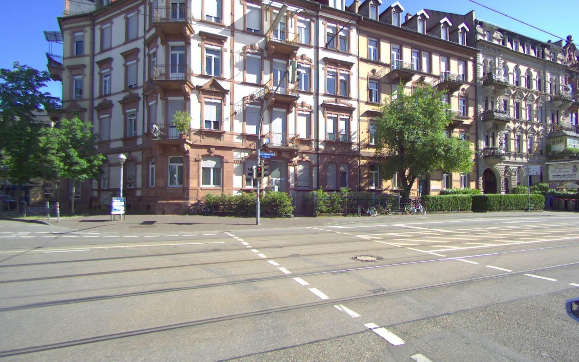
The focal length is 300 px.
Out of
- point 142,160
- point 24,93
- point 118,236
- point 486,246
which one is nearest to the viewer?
point 486,246

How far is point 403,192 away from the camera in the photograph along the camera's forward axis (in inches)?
868

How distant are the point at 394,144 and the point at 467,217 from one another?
21.1 ft

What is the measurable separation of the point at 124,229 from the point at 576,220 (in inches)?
894

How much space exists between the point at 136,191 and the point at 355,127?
1786cm

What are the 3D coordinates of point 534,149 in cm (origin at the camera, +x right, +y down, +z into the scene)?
(2896, -382, 3535)

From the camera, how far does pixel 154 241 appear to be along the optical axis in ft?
30.6

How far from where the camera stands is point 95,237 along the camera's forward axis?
1027cm

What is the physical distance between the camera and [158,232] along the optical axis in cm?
1238

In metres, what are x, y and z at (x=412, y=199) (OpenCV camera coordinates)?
(9.50, 1.26, 23.41)

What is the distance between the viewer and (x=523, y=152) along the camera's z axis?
3439cm

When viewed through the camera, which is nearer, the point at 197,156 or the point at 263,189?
the point at 197,156

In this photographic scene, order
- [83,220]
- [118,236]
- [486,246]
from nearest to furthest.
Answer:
[486,246] → [118,236] → [83,220]

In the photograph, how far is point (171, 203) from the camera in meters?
19.4

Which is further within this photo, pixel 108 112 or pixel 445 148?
pixel 108 112

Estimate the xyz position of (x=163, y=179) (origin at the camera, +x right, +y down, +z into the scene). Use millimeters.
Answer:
(-8467, -272, 19584)

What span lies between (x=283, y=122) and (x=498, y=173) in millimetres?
25007

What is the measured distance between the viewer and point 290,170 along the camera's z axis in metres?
22.6

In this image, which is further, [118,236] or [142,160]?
[142,160]

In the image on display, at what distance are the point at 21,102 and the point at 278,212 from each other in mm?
21428

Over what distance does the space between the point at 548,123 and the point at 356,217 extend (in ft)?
114

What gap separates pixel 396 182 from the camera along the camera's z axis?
2725 cm

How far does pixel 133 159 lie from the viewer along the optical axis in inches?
883
